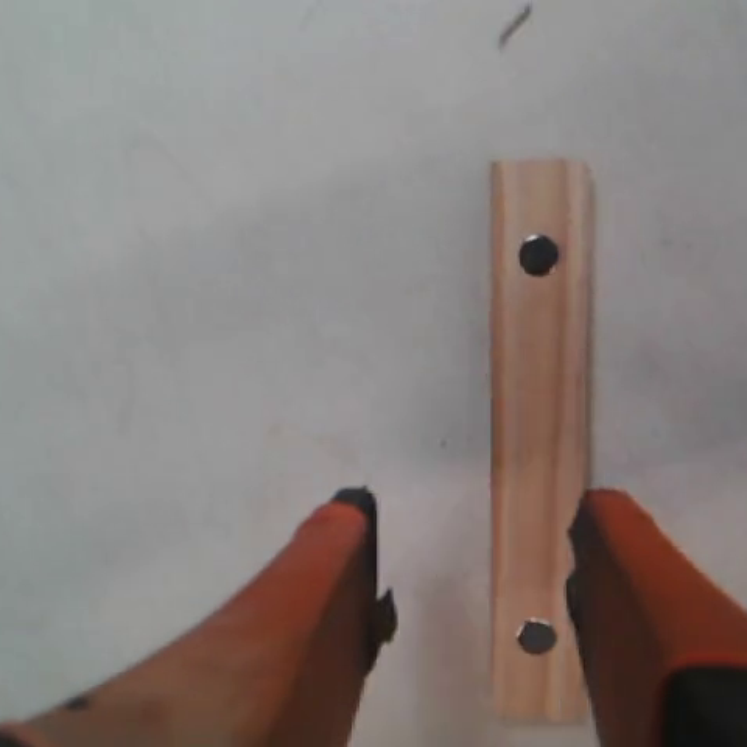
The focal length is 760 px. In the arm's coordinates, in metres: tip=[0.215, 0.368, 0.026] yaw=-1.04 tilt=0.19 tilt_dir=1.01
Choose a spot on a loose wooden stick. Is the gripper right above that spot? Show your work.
Loose wooden stick: pixel (542, 405)
Where the gripper would land: (494, 472)
Offset right in the picture ≈ 0.009 m
Offset up in the picture ≈ 0.013 m
Picture right, in the arm's axes = (cos(yaw), sin(yaw)) = (cos(-1.04), sin(-1.04)) = (0.506, -0.862)
Picture up, in the arm's axes = (-sin(yaw), cos(yaw)) = (0.862, 0.506)
Move = offset right * picture right + offset up * picture up = 0.009 * (0.506, -0.862) + 0.013 * (0.862, 0.506) = (0.016, -0.001) m
New position = tip + move = (0.215, 0.368) + (0.016, -0.001) = (0.231, 0.367) m
Length of the move = sqrt(0.016^2 + (-0.001)^2) = 0.016 m
Lined up (within 0.02 m)? 0.016 < 0.02, so yes
